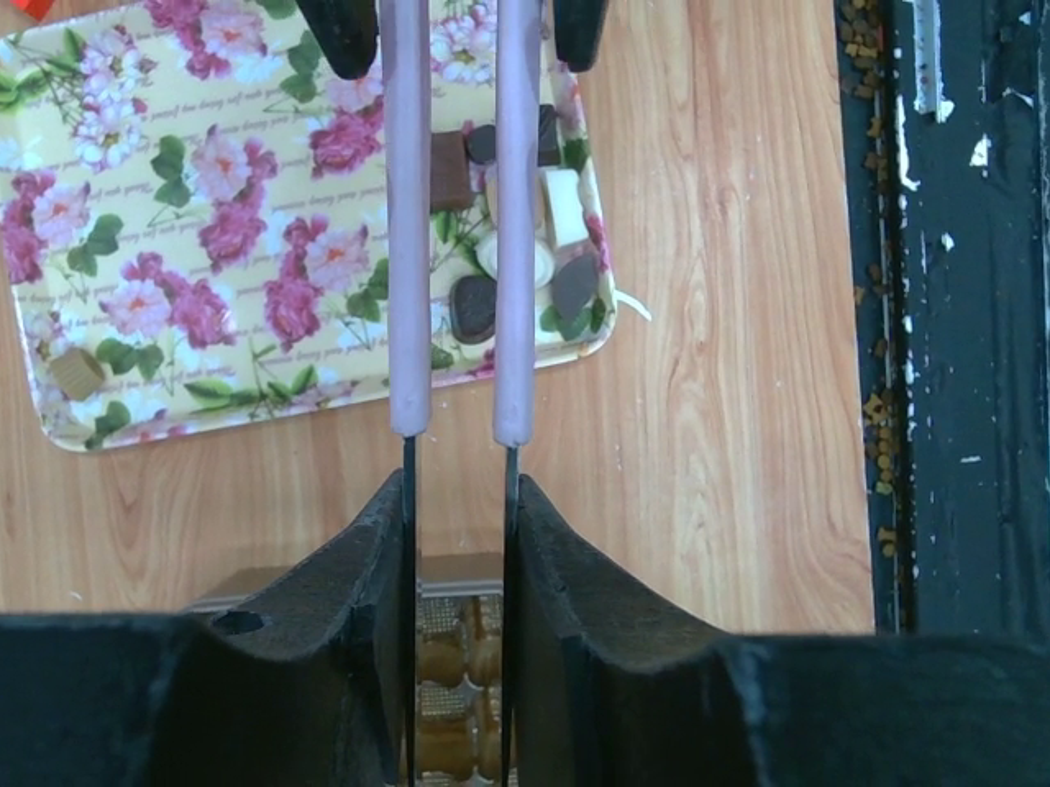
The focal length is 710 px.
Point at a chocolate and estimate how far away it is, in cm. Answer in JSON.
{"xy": [473, 294], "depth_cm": 33.7}
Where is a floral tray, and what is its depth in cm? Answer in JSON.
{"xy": [182, 140], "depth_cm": 35.9}
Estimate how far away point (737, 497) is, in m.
0.348
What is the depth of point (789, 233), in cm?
34.2
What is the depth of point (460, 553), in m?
0.359
